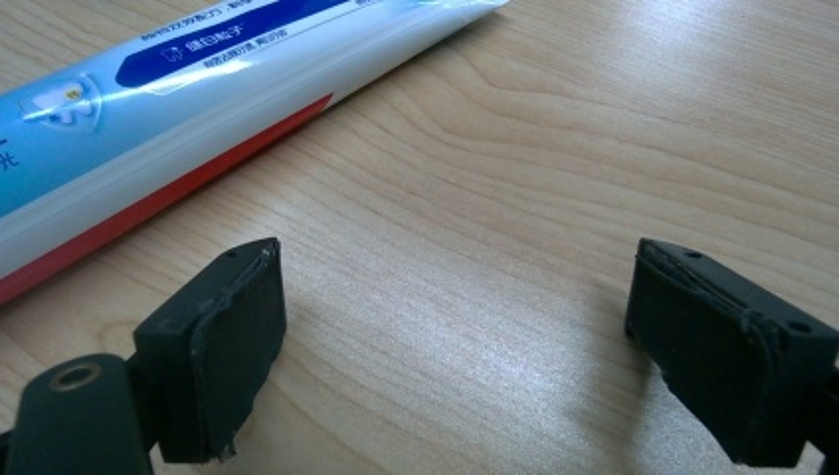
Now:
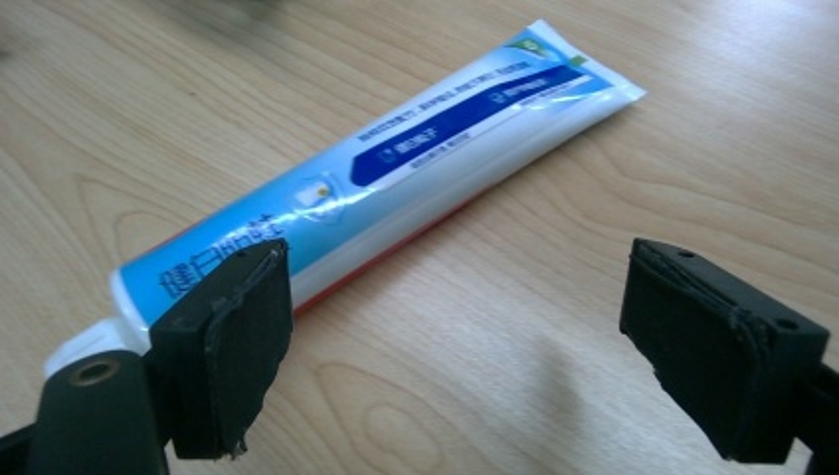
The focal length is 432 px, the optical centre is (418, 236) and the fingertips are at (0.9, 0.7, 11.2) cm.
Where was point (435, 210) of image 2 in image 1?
[249, 123]
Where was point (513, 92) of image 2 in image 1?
out of view
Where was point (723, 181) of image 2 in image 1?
[600, 85]
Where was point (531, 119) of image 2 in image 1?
[370, 17]
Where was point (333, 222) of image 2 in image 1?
[87, 131]
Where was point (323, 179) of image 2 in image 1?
[78, 80]
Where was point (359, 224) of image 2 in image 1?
[130, 136]
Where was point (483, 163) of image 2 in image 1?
[309, 65]
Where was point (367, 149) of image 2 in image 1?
[147, 47]
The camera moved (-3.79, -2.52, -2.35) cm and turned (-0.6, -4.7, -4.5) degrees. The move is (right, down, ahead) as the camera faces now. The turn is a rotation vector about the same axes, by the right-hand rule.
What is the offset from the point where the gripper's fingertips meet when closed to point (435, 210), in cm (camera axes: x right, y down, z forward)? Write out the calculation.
Match in image 1: (249, 123)
Lens distortion: small
Corrected for the turn = (249, 123) rotated by (0.6, 4.7, 4.5) degrees = (297, 110)
Parallax in x = 297 − 435 = -138 px
Pixels from centre = 297 − 418 = -121 px
Depth = (focal length × move right − pixels from centre × move ahead) / parallax = (432 × (-3.79) − (-121) × (-2.35)) / (-138) = (-1637.28 − 284.35) / (-138) = -1921.63 / (-138) = 13.9 cm
Right of the camera = (x − centre x) × depth / focal length = (435 − 418) × 13.9 / 432 = 0.5 cm
Down from the camera = (y − centre y) × depth / focal length = (210 − 236) × 13.9 / 432 = -0.8 cm
From the fingertips = (right, down, depth) − fingertips = (0.5, -0.8, 13.9) − (0.9, 0.7, 11.2) = (-0.4, -1.5, 2.7) cm
Is that point where the fingertips would close? no
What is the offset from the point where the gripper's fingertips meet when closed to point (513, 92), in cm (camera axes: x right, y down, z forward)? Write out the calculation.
Match in image 1: out of view, so can't triangulate
Estimated depth ≈ 15.4 cm
Right of the camera = (x − centre x) × depth / focal length = (513 − 418) × 15.4 / 432 = 3.4 cm
Down from the camera = (y − centre y) × depth / focal length = (92 − 236) × 15.4 / 432 = -5.1 cm
From the fingertips = (right, down, depth) − fingertips = (3.4, -5.1, 15.4) − (0.9, 0.7, 11.2) = (2.5, -5.8, 4.2) cm
Is that point where the fingertips would close? no
